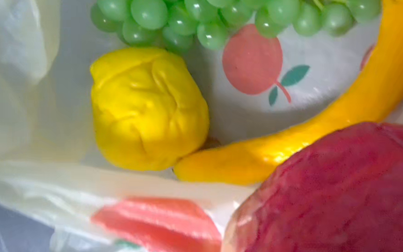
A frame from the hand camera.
Question: Find the depth of the red fruit @ column 337, row 249. Answer in inches. Answer in JSON.
Answer: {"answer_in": 2.4}

Question: Find the depth of pixel column 323, row 195. Answer in inches. Answer in JSON.
Answer: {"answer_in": 2.6}

Question: Find the depth of pixel column 302, row 49. Answer in inches. Answer in JSON.
Answer: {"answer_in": 7.3}

Question: Find the depth of pixel column 205, row 56. Answer in inches. Answer in JSON.
Answer: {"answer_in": 8.8}

Question: Find the depth of pixel column 194, row 44. Answer in inches. Answer in JSON.
Answer: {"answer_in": 9.0}

Question: Find the depth of pixel column 343, row 138. Answer in inches. Answer in JSON.
Answer: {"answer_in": 2.7}

Question: Pixel column 347, row 131 is how far from the camera? Answer in inches. Answer in JSON.
Answer: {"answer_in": 2.8}

Question: Distance between pixel column 205, row 56 and pixel column 343, row 138 please
Answer in inches. Answer in JSON.
Answer: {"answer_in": 6.4}

